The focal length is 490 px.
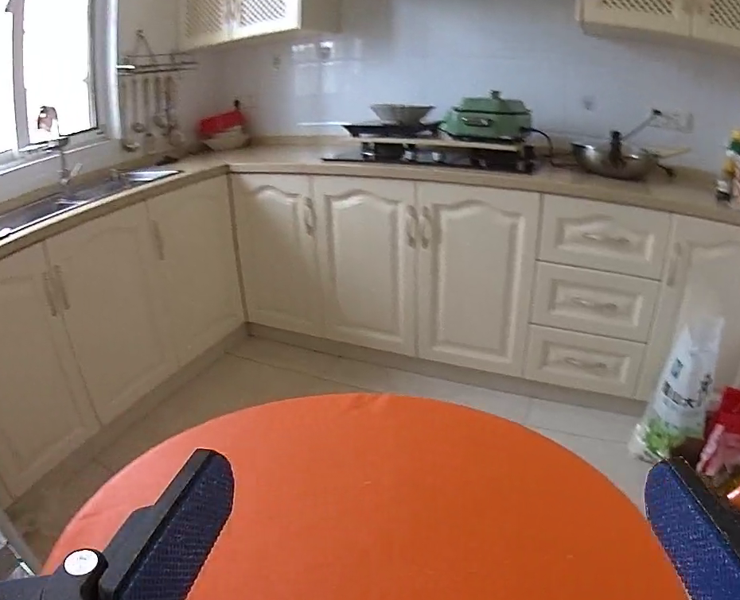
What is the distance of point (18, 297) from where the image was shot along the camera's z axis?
3.715 feet

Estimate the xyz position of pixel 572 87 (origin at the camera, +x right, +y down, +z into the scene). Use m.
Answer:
(0.756, -0.836, 1.681)

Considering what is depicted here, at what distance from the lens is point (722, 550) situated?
0.068 meters

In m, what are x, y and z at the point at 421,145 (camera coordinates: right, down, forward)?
(0.168, -0.534, 1.660)

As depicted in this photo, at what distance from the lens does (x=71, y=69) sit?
5.526 feet

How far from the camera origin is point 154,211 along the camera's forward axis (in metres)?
1.560

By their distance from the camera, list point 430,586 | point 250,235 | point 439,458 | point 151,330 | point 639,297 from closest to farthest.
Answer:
point 430,586 < point 439,458 < point 639,297 < point 151,330 < point 250,235

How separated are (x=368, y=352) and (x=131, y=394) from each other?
0.915m

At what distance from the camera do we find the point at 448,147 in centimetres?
163.2

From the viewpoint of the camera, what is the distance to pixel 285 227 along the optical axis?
1.857 meters

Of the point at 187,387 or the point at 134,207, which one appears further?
the point at 187,387

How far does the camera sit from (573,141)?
1681 mm

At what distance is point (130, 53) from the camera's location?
6.023 ft

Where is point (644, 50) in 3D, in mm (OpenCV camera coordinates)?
(1000, -965, 1496)

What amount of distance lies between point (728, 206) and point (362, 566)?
1.430 m

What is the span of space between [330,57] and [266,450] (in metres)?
2.030

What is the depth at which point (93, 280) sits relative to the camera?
1374 mm

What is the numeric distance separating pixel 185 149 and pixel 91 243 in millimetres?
1074

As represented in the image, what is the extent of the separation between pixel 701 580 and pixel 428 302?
1653 millimetres

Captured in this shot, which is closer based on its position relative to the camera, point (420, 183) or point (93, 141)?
point (420, 183)

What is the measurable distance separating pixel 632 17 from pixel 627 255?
795mm

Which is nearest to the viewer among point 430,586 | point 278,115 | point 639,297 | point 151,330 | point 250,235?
point 430,586

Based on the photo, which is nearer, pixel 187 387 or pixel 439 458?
pixel 439 458
